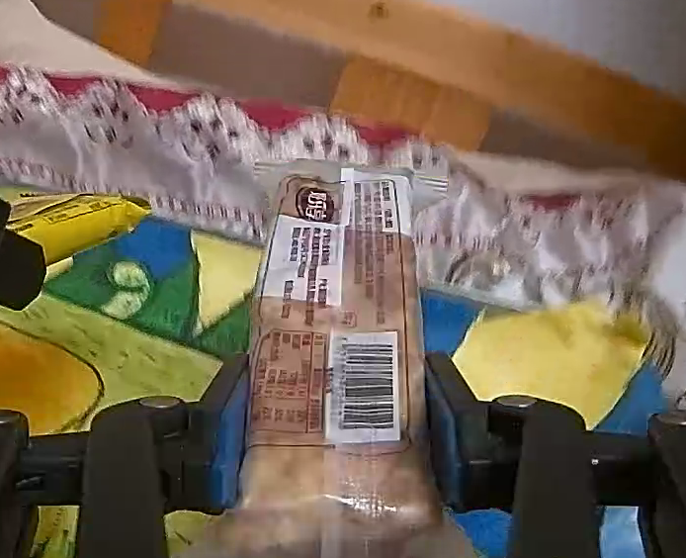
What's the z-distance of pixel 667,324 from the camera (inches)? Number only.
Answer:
14.4
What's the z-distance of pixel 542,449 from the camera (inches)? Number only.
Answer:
3.5
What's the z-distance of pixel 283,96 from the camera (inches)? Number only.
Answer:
20.9
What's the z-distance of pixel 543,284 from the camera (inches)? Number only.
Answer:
17.4
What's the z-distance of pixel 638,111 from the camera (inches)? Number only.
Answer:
20.9
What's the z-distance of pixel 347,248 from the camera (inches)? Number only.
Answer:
6.3
